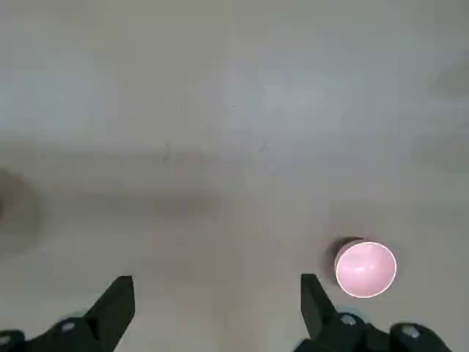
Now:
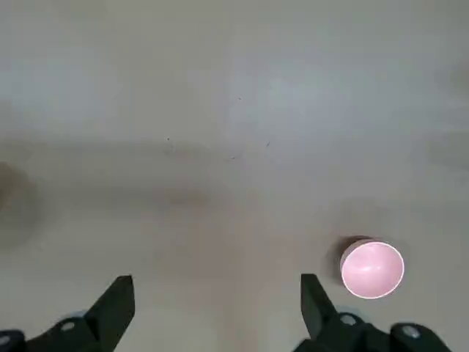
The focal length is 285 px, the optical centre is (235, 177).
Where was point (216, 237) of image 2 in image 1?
[213, 239]
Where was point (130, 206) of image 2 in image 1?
[128, 210]
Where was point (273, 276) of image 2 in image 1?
[270, 277]
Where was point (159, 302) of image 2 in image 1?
[158, 304]
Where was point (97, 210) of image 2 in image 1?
[96, 215]
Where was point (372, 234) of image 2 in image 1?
[366, 235]
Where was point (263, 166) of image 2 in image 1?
[258, 170]
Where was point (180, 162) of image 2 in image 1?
[178, 167]
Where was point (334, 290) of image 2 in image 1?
[331, 290]
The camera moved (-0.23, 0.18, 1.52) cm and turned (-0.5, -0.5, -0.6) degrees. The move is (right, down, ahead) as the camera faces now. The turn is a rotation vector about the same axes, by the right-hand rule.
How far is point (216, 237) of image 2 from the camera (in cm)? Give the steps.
Match in image 1: (213, 239)
Lens distortion: small
With the camera's turn undone = (213, 239) rotated by (0.5, 0.5, 0.6) degrees = (215, 236)
Disparity in x = 215 − 216 = -1 px, too small to triangulate
Estimated depth ≈ 58.5 cm
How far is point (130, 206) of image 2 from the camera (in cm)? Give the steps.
Match in image 1: (128, 210)
Lens distortion: small
With the camera's turn undone = (128, 210) rotated by (0.5, 0.5, 0.6) degrees = (131, 206)
Disparity in x = 131 − 130 = 1 px, too small to triangulate
Estimated depth ≈ 57.2 cm
